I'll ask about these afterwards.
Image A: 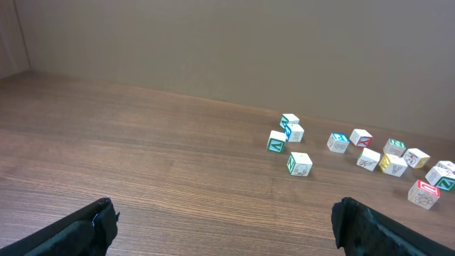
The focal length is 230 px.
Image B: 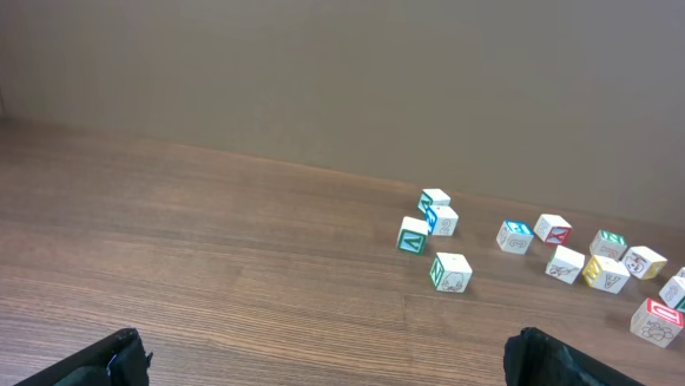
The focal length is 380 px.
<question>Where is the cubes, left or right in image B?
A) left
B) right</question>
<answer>B</answer>
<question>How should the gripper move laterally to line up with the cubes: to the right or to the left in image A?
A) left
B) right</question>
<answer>B</answer>
